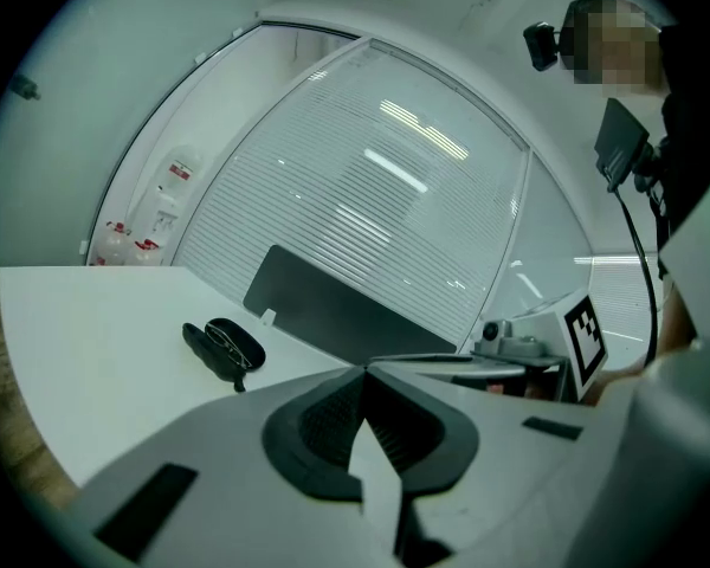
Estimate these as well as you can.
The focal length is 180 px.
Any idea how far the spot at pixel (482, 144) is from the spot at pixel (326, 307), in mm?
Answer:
1076 millimetres
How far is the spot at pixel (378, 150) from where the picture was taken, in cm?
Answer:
58.9 centimetres
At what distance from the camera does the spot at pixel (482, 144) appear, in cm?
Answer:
64.9 centimetres
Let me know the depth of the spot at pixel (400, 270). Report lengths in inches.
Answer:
24.1 inches
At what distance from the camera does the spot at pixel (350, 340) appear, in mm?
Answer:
567 millimetres
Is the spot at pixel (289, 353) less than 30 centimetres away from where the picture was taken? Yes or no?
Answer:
no
